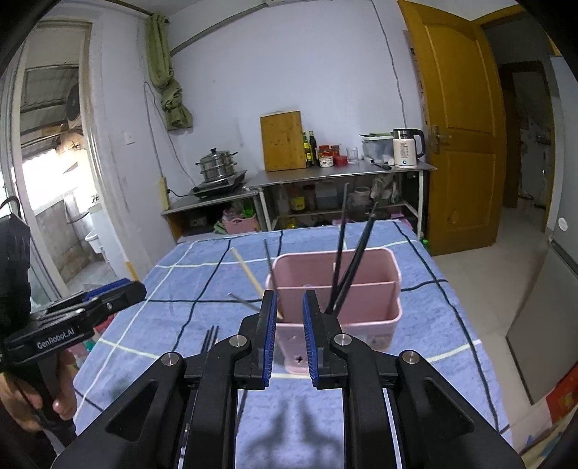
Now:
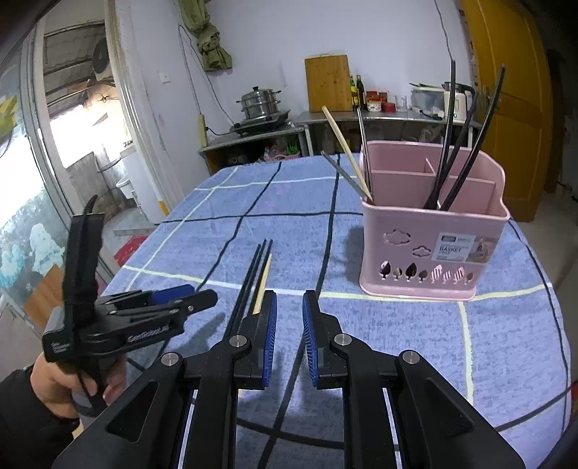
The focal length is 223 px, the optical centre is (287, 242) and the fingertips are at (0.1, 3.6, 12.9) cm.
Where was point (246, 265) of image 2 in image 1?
[199, 348]
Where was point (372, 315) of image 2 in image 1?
[292, 390]
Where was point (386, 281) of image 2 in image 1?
[302, 365]
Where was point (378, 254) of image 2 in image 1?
[290, 350]
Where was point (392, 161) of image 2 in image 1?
[300, 273]
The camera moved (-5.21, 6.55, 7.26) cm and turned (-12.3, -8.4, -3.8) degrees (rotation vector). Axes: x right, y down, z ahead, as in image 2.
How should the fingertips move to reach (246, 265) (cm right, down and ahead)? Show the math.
Match in image 1: (199, 348)
Lens distortion: too large to triangulate
Depth by eye ~ 30.9 cm
Right of the camera = (x - centre x) * depth / focal length = (246 - 287) * 30.9 / 223 = -5.7 cm
Down from the camera = (y - centre y) * depth / focal length = (265 - 242) * 30.9 / 223 = 3.2 cm
From the fingertips = (right, down, depth) - fingertips = (-5.7, 3.2, 30.9) - (0.1, 3.6, 12.9) = (-5.8, -0.4, 18.0) cm
Between the fingers? no
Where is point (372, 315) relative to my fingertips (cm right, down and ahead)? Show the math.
Match in image 1: (292, 390)
Lens distortion: too large to triangulate
Depth by eye ~ 20.6 cm
Right of the camera ~ 8.7 cm
Down from the camera ~ 7.4 cm
From the fingertips = (right, down, depth) - fingertips = (8.7, 7.4, 20.6) - (0.1, 3.6, 12.9) = (8.6, 3.8, 7.7) cm
Between the fingers? no
